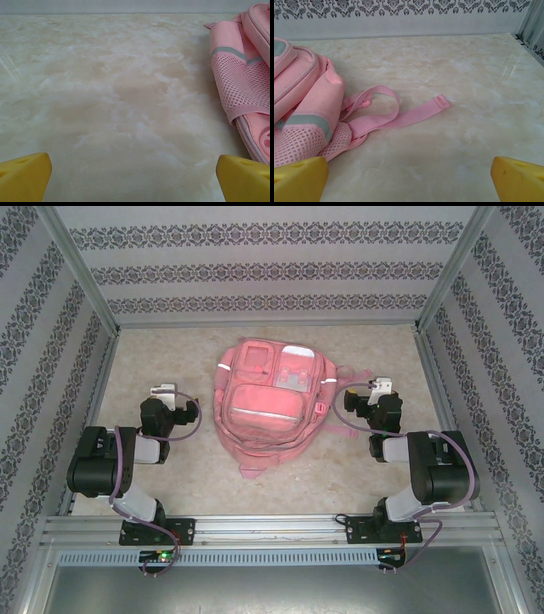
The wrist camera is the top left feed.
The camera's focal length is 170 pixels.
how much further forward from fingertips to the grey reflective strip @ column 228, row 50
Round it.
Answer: 0.14 meters in the pointing direction.
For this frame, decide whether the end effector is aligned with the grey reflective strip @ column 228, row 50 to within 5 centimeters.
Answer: no
